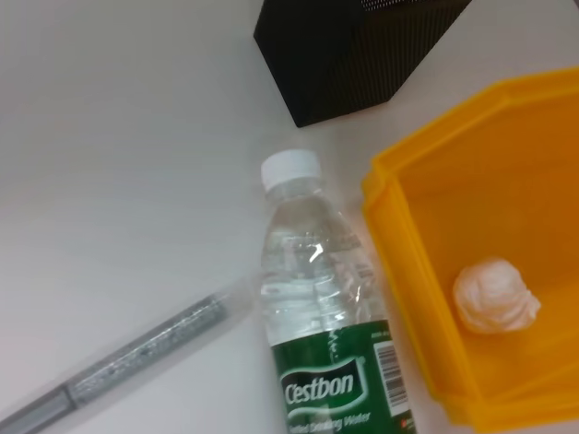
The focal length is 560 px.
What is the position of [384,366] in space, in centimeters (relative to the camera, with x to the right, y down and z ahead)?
(4.2, 6.6, 24.8)

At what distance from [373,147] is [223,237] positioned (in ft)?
0.38

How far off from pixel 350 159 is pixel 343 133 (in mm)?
19

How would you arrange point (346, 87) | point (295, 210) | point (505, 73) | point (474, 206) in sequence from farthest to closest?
point (505, 73)
point (474, 206)
point (346, 87)
point (295, 210)

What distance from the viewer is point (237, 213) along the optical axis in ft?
1.04

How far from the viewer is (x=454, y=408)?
0.27 meters

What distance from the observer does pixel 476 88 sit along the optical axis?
1.295 feet

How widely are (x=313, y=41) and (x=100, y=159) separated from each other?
132 mm

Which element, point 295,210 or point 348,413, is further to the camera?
point 295,210

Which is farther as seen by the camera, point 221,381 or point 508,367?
point 508,367

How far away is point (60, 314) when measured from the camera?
27.7 cm

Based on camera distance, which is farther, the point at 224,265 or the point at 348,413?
the point at 224,265

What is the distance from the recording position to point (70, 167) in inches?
11.91

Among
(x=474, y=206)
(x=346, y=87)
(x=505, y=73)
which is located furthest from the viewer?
(x=505, y=73)

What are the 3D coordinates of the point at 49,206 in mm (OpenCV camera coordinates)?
(-124, -5, 293)

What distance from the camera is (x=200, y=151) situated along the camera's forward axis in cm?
32.5

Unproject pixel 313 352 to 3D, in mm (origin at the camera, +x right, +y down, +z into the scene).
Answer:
(11, 60, 246)

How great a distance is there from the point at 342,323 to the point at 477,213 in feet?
0.49

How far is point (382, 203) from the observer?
0.942 feet

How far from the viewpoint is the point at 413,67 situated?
1.087ft

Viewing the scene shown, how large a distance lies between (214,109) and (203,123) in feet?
0.04

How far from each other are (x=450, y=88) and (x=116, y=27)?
0.727 feet

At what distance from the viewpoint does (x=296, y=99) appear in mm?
335
